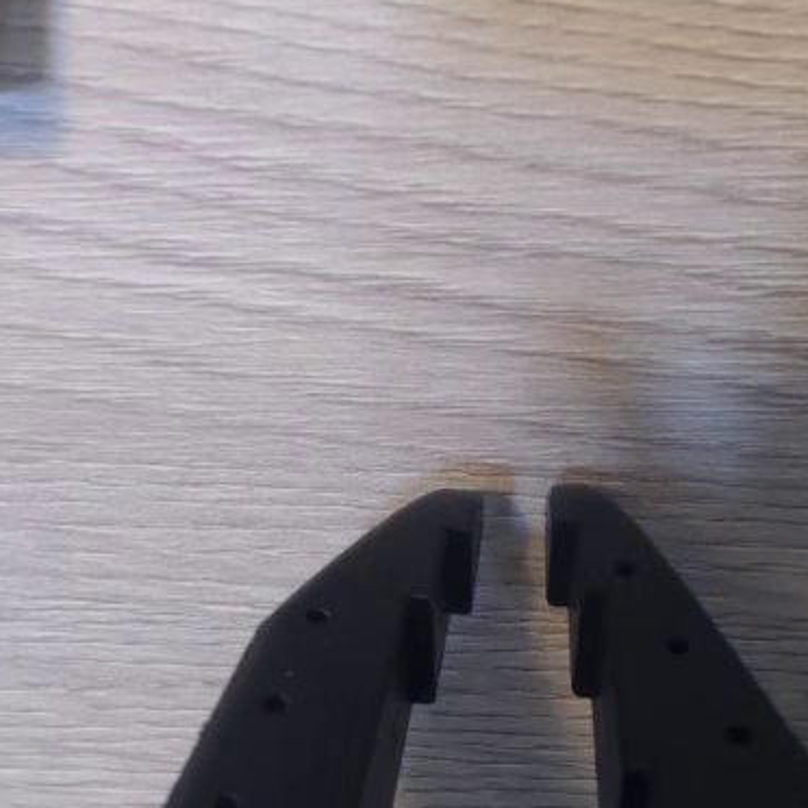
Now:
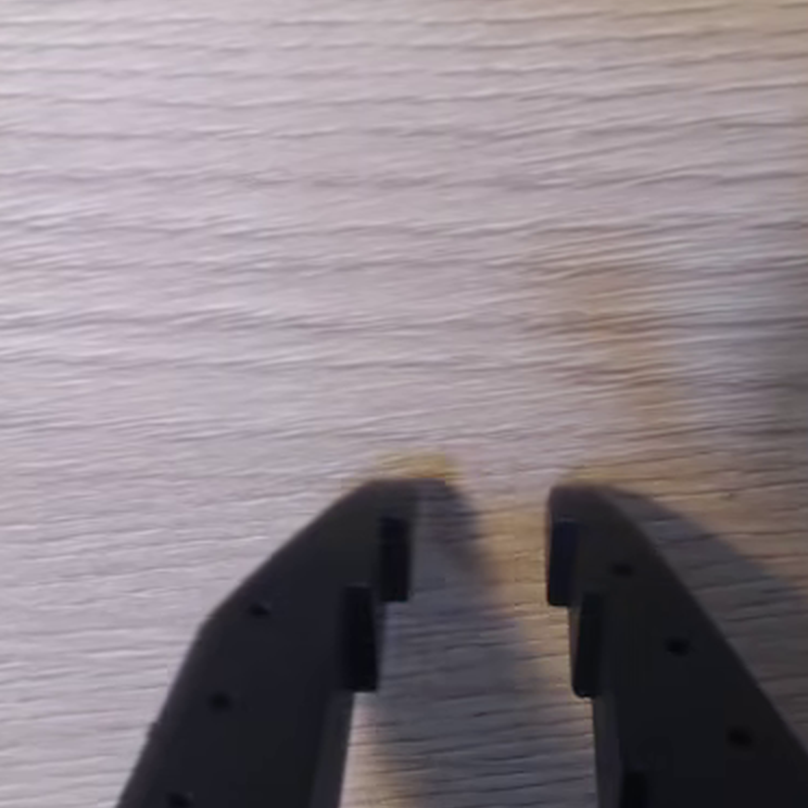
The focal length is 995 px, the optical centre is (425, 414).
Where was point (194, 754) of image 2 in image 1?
on the gripper
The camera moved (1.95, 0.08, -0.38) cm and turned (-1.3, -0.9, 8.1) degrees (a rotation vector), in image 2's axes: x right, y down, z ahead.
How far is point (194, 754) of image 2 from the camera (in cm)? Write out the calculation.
Same point in image 1: it moves with the camera, so can't triangulate
Depth ≈ 8.0 cm
